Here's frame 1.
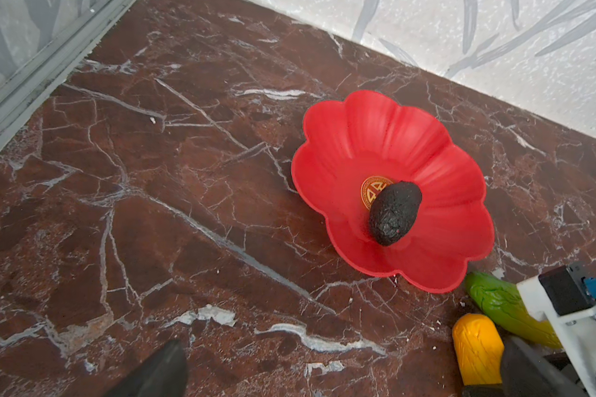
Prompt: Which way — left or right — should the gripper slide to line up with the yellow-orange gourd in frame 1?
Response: right

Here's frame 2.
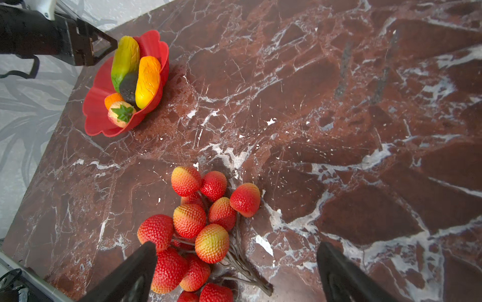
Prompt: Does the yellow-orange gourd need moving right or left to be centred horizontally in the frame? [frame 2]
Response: right

